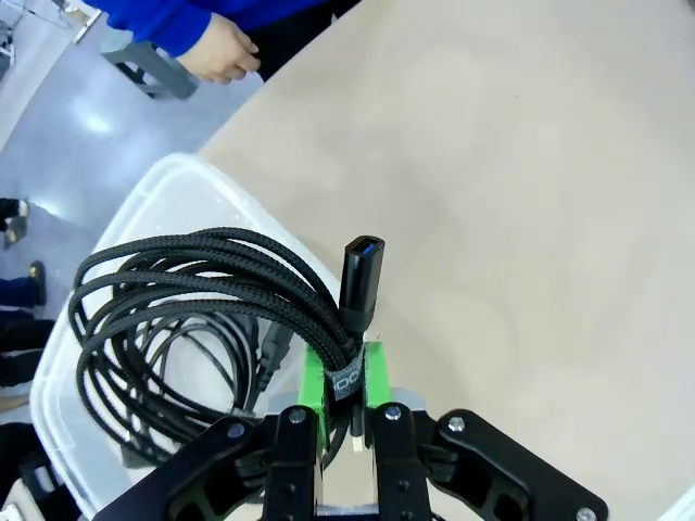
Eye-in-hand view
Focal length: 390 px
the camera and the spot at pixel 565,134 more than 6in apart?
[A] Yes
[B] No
A
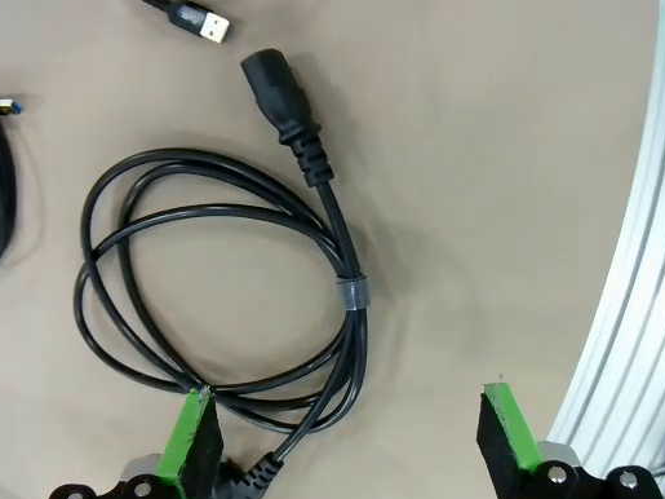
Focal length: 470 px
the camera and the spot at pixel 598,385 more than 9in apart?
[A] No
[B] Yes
B
